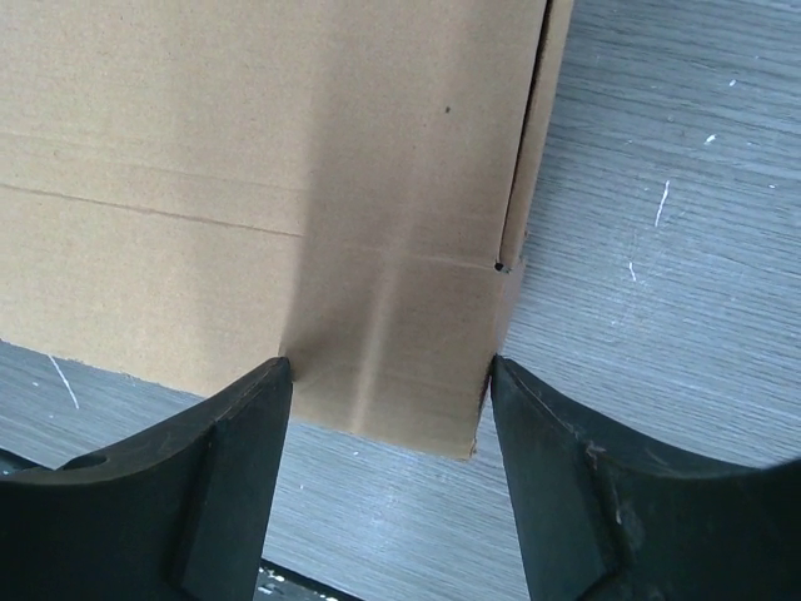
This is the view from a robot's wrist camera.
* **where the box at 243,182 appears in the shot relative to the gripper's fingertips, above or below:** above
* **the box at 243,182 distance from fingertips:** 6.7cm
